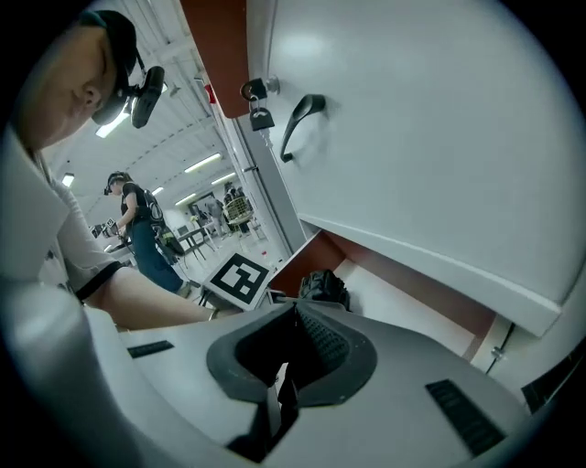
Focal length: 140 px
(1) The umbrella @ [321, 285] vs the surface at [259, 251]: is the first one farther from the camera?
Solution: No.
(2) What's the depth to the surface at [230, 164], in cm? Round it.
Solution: 369 cm.
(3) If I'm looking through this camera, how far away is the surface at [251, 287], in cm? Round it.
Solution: 14 cm.
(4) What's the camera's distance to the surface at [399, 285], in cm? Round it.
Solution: 17 cm.
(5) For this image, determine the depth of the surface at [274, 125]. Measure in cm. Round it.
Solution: 11 cm.
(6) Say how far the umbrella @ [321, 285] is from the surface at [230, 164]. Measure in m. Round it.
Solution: 4.52 m.
